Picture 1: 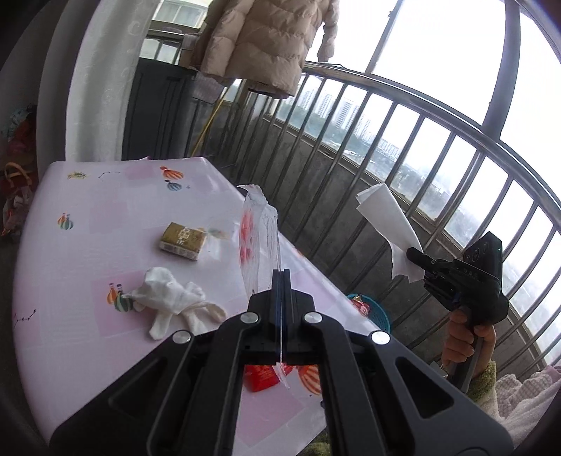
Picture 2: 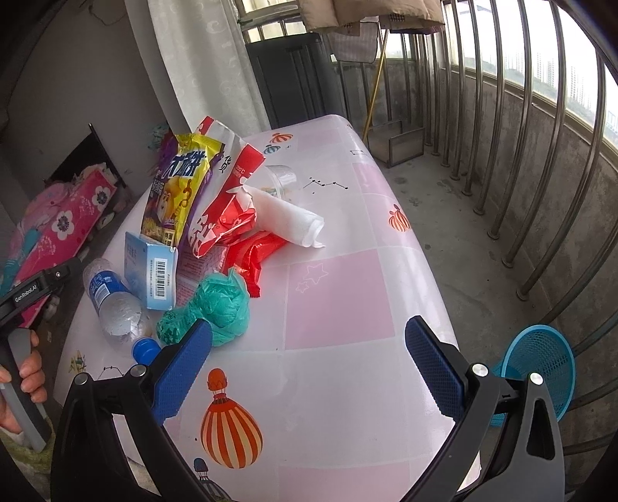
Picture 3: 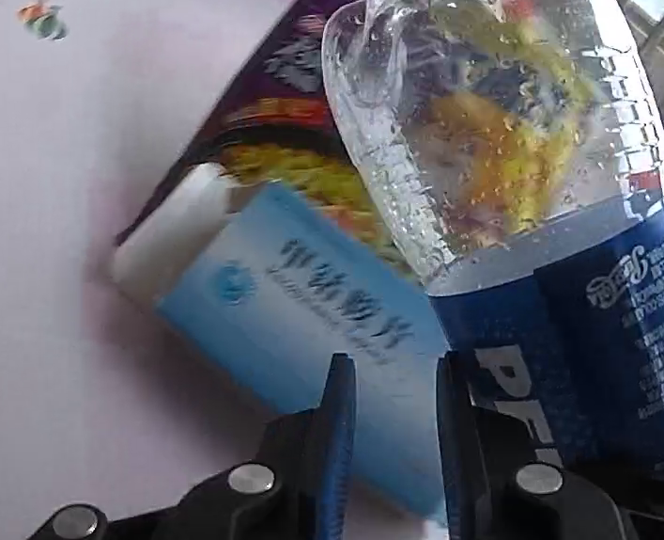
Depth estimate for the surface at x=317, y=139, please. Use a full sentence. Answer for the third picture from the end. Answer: The camera sees the surface at x=317, y=139 at a depth of 107.6 cm.
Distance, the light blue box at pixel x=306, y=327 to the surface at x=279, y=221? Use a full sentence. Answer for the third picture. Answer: The surface at x=279, y=221 lies at a distance from the light blue box at pixel x=306, y=327 of about 4.0 cm.
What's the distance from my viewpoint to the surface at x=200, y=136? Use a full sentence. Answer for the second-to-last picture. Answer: Seen from the camera, the surface at x=200, y=136 lies at a depth of 24.1 cm.
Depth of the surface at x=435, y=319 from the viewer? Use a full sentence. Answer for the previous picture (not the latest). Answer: The surface at x=435, y=319 appears at a camera distance of 17.3 cm.
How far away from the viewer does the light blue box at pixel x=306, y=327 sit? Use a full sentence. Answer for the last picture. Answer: The camera's distance to the light blue box at pixel x=306, y=327 comes out to 21.0 cm.
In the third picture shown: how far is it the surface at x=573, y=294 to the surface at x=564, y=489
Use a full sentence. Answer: The actual distance between the surface at x=573, y=294 and the surface at x=564, y=489 is close to 4.0 cm.
